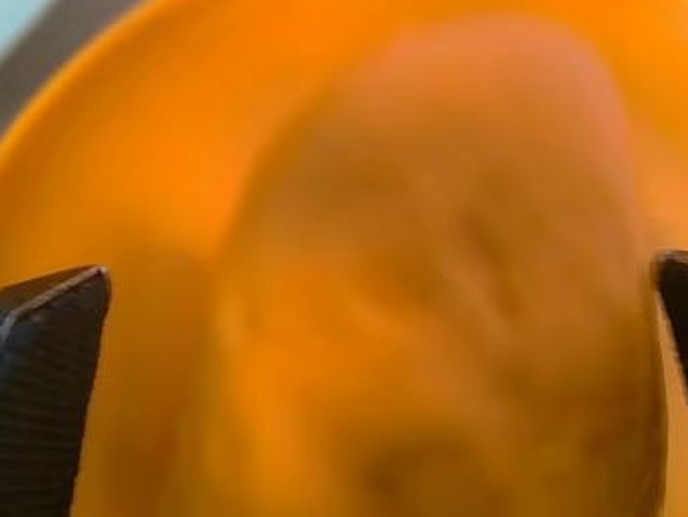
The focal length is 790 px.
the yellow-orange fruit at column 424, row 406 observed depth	3 in.
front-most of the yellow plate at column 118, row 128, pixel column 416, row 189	Pixel column 416, row 189.
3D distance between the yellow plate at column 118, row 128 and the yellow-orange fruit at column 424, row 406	3 in.
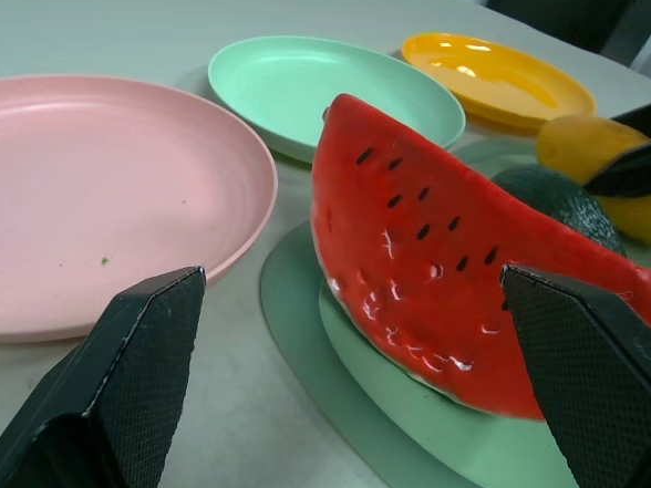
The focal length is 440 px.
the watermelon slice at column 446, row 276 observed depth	6 in.
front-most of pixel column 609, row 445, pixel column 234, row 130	Pixel column 609, row 445.
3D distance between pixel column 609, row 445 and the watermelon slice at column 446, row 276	4 in.
